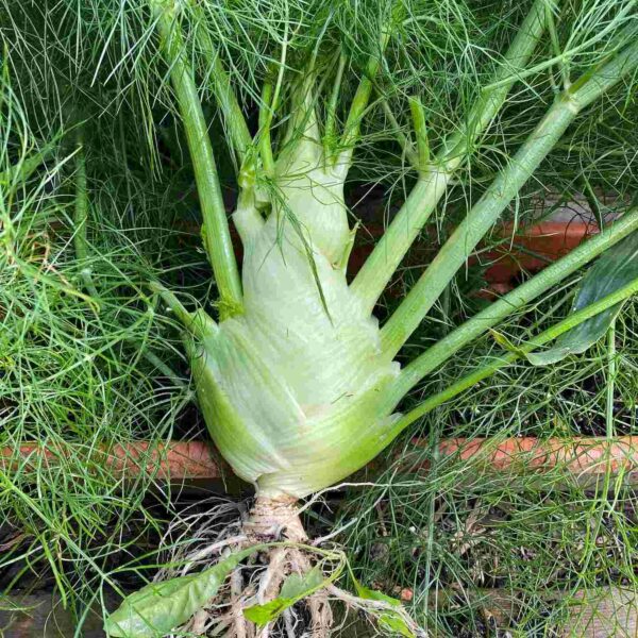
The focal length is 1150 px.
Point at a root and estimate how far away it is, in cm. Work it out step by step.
Pixel: (265, 575)
Edge pixels: (178, 539), (422, 635)
Span in pixels = sqrt((422 - 178)**2 + (635 - 539)**2) = 262 px
Real span ~ 13.5 cm
Depth = focal length * real span / span in pixels = 1150 * 13.5 / 262 = 59.3 cm
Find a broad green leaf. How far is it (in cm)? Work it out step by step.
Pixel: (287, 595)
Edge pixels: (250, 620), (322, 572)
Span in pixels = sqrt((322 - 250)**2 + (620 - 572)**2) = 87 px
Real span ~ 4.2 cm
Depth = focal length * real span / span in pixels = 1150 * 4.2 / 87 = 55.5 cm
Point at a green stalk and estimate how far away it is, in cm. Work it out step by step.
Pixel: (224, 93)
Edge pixels: (195, 5), (244, 158)
Span in pixels = sqrt((244 - 195)**2 + (158 - 5)**2) = 161 px
Real span ~ 8.1 cm
Depth = focal length * real span / span in pixels = 1150 * 8.1 / 161 = 57.9 cm
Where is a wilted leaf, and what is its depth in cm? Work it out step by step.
Pixel: (169, 602)
Edge pixels: (108, 634), (253, 551)
Span in pixels = sqrt((253 - 108)**2 + (634 - 551)**2) = 167 px
Real span ~ 7.9 cm
Depth = focal length * real span / span in pixels = 1150 * 7.9 / 167 = 54.4 cm
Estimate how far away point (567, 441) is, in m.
0.616
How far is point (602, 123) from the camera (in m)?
0.629
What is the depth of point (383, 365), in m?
0.594
